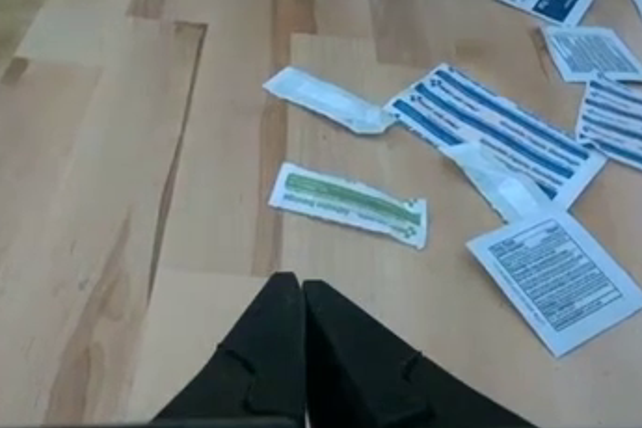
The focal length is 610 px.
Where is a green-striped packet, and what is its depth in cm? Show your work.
Location: (315, 194)
Endpoints: (276, 183), (426, 226)
Span in the image = √((426 - 276)² + (226 - 183)²) = 156 px
Actual span ≈ 6.1 cm
Depth = focal length × actual span / span in the image = 610 × 6.1 / 156 = 23.9 cm
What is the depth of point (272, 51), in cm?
30.2
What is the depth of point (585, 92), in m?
0.300
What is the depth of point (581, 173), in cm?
25.8
